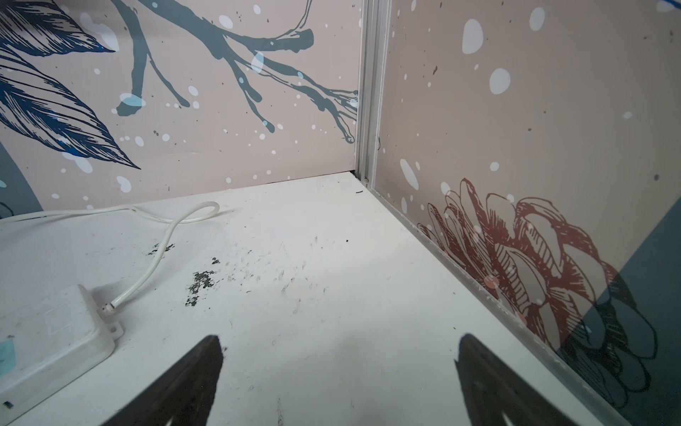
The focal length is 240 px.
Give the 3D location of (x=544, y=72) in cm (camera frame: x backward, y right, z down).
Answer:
(-21.1, 18.1, -11.3)

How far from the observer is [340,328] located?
230 mm

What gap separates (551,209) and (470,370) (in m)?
0.222

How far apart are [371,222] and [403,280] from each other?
0.114 metres

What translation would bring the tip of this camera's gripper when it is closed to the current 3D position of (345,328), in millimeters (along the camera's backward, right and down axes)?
(-135, 7, 57)

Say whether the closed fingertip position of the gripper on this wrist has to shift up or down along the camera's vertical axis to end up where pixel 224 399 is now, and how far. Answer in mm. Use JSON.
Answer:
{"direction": "down", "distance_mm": 84}

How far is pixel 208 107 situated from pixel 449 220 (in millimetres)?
435

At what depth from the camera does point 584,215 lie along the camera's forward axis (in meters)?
0.208

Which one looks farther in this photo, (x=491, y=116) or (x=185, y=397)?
(x=491, y=116)

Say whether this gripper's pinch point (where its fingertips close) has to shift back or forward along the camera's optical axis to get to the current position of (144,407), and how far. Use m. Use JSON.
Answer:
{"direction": "back", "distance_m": 0.033}

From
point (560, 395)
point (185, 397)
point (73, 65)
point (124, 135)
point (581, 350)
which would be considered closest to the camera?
point (185, 397)

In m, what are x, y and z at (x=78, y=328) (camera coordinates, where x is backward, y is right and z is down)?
(-0.196, -0.215, 0.092)

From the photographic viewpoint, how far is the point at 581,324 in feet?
0.755

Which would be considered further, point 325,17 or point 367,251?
point 325,17

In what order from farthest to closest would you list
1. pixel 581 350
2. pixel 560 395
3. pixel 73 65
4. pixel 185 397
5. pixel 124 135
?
pixel 124 135 → pixel 73 65 → pixel 581 350 → pixel 560 395 → pixel 185 397

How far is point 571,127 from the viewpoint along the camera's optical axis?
202mm

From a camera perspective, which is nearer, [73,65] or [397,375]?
[397,375]

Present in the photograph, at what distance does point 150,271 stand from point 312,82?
38.2cm

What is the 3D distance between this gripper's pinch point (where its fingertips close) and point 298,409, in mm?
124

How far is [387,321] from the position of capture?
23.8 cm

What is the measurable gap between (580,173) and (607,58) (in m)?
0.081

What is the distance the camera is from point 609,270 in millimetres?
202

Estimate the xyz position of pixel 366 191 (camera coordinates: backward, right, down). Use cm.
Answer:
(-45.2, 5.1, -3.0)

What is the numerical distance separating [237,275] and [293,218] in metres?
0.124

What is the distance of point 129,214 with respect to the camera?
1.223ft

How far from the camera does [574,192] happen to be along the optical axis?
211 mm

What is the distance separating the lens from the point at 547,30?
20.3 cm
